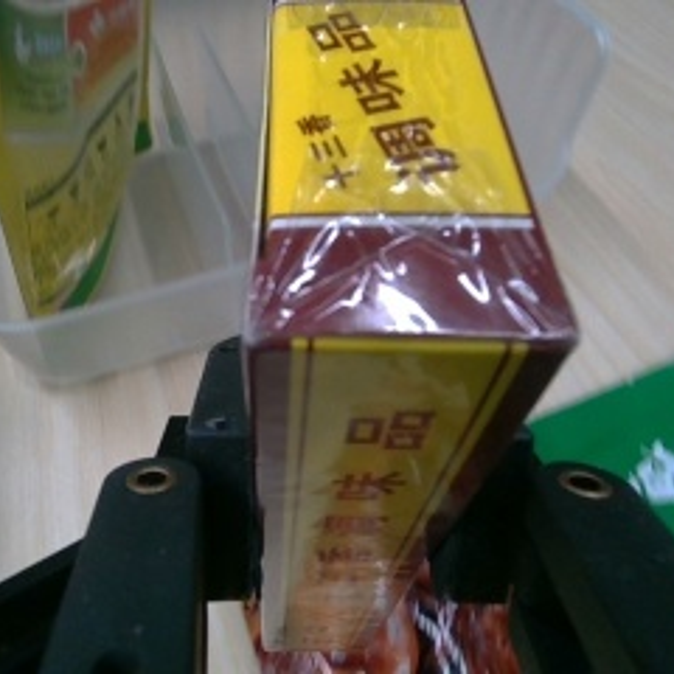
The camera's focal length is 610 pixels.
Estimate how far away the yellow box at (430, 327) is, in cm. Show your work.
Physical size ≈ 2.5 cm
Opposite edges: (245, 327), (577, 327)
Size in the image = 577 - 245 = 332 px
Depth = focal length · physical size / size in the image = 610 · 2.5 / 332 = 4.6 cm
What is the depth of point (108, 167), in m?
0.211
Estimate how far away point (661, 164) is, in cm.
30.5
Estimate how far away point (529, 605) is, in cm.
7.1
